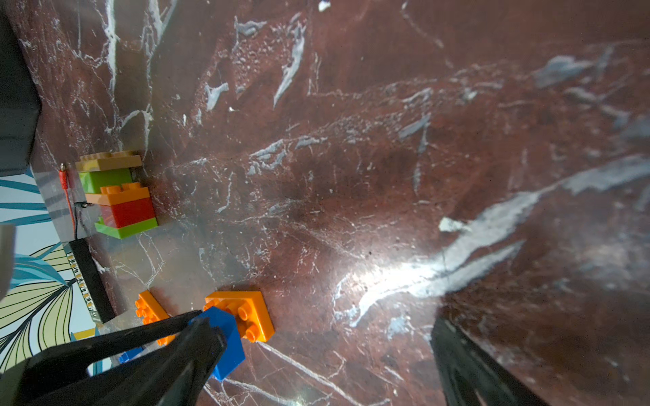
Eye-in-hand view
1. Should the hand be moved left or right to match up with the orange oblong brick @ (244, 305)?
left
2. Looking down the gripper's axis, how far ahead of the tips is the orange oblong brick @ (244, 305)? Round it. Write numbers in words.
five centimetres
